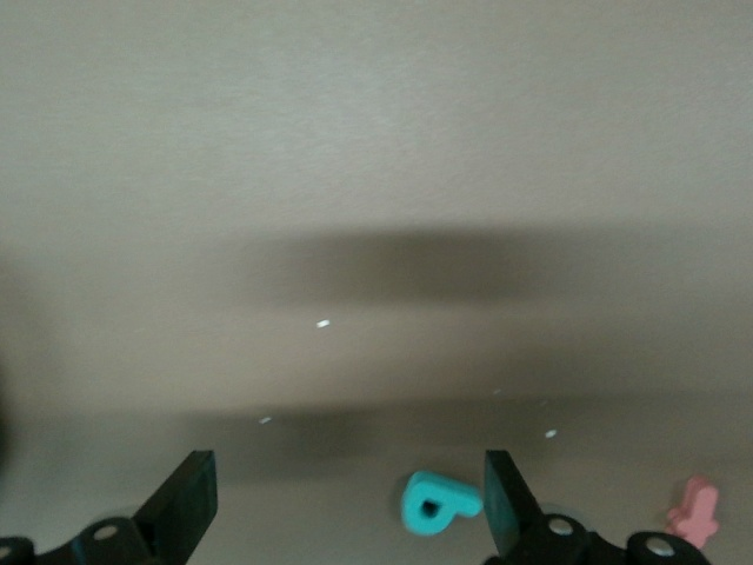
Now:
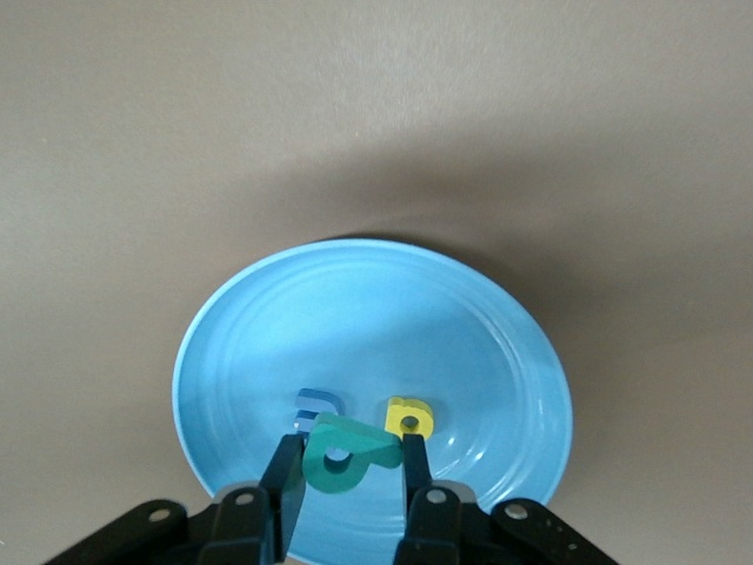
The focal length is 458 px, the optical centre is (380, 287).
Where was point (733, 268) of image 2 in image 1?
[179, 303]
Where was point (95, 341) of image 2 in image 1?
out of view
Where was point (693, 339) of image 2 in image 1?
[145, 376]
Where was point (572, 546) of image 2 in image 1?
on the gripper
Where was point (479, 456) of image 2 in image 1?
out of view
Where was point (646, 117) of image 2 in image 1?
[77, 110]
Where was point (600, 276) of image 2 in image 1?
[39, 280]
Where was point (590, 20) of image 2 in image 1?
out of view
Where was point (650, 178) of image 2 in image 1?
[85, 180]
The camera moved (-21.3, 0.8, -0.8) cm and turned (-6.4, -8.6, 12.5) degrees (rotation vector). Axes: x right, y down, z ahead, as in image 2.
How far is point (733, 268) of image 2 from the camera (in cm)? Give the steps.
Same point in image 1: (179, 303)
Lens distortion: small
With the camera's turn undone = (179, 303) rotated by (6.4, 8.6, -12.5) degrees = (259, 286)
Disparity in x = 259 - 733 = -474 px
Pixels from centre = 259 - 380 = -121 px
Depth = (focal length * move right - pixels from centre * move ahead) / disparity = (458 * (-21.3) - (-121) * (-0.8)) / (-474) = (-9755.4 - 96.8) / (-474) = -9852.2 / (-474) = 20.8 cm
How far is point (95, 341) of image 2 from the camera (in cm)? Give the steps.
Same point in image 1: out of view, so can't triangulate
Estimated depth: about 25.4 cm
